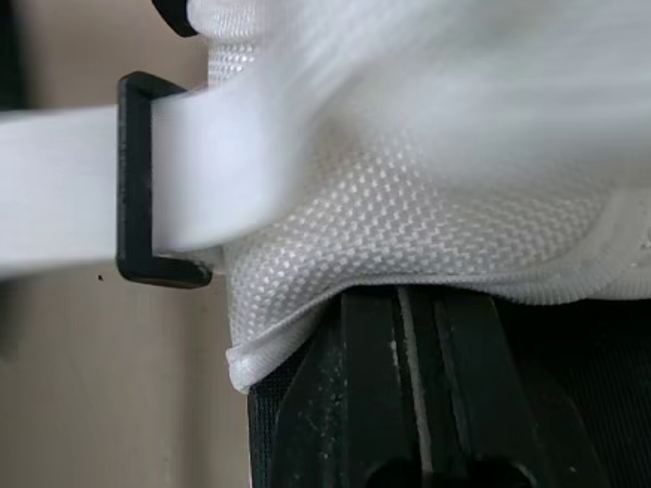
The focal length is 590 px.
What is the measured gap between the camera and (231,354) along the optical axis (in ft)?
0.26

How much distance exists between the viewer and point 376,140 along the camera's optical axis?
0.07 metres

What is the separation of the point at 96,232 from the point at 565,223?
2.53 inches

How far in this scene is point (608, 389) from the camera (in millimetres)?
85

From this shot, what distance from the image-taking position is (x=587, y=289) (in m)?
0.08

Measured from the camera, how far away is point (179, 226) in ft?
0.26

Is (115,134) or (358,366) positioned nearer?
(358,366)

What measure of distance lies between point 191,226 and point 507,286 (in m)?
0.04

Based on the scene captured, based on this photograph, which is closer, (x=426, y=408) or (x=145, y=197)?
(x=426, y=408)

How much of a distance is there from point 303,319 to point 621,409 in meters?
0.05

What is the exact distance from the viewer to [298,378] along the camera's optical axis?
2.58 inches

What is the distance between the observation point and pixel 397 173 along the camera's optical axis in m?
0.07

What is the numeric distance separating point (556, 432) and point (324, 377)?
0.03 meters

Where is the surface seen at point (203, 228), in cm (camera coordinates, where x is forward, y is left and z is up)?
(7.8, 1.6, 0.2)

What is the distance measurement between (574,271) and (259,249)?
0.04 meters

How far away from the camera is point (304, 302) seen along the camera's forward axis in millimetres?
71

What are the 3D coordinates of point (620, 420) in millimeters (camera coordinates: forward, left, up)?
(83, -42, -25)

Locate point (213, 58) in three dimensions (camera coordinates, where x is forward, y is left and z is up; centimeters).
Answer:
(9.0, 1.7, 2.8)

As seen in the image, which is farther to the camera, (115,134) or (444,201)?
(115,134)

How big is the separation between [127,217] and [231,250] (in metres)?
0.02

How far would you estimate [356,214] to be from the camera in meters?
0.07
